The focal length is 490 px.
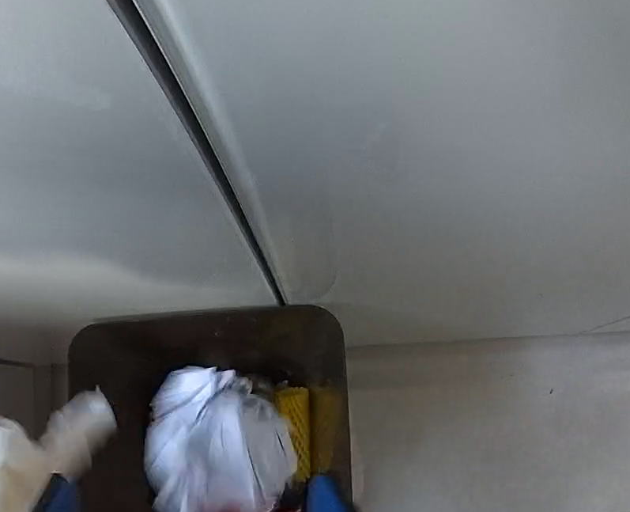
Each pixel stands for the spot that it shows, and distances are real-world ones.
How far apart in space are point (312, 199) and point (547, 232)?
0.120 metres

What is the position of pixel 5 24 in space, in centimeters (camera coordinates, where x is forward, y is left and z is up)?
(7.0, 5.2, 4.7)

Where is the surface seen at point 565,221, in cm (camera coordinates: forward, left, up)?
(20.0, -11.4, 2.1)

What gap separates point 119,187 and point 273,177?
4.9 centimetres

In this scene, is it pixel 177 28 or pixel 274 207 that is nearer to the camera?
pixel 177 28

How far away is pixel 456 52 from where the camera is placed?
0.098 metres

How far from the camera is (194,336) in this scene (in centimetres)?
38.2

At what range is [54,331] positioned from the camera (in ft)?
1.220

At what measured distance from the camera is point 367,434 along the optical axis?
24.58 inches

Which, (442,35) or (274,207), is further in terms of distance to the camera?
(274,207)

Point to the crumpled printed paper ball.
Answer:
[213, 453]

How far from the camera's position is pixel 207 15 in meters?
0.082

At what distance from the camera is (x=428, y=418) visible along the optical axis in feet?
2.062

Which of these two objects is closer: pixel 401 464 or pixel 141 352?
pixel 141 352

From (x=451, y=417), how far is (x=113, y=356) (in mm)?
467

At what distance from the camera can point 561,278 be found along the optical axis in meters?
0.305

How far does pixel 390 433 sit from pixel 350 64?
597 mm

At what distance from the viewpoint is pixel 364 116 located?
4.83 inches
